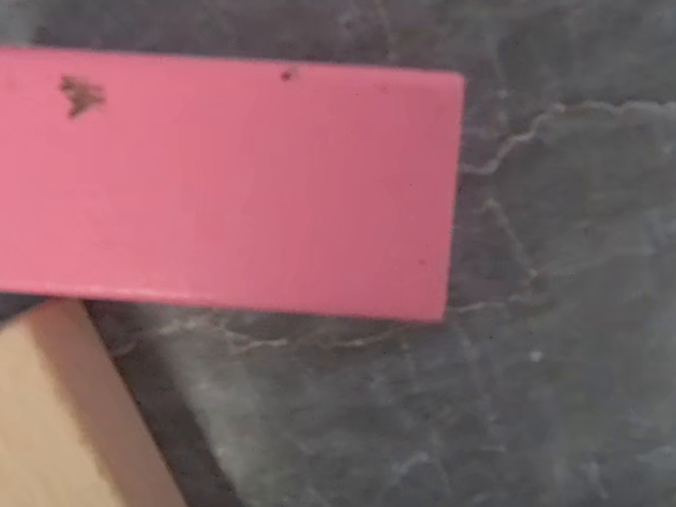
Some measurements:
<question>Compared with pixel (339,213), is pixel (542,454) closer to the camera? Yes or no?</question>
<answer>no</answer>
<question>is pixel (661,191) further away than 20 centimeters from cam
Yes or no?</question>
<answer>no</answer>
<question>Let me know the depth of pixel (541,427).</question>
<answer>The camera's distance to pixel (541,427) comes out to 9.6 centimeters.</answer>
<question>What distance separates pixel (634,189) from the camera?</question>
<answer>Looking through the camera, pixel (634,189) is about 8.8 centimeters away.</answer>
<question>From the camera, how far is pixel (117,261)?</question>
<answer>From where the picture was taken, pixel (117,261) is about 7.9 centimeters away.</answer>
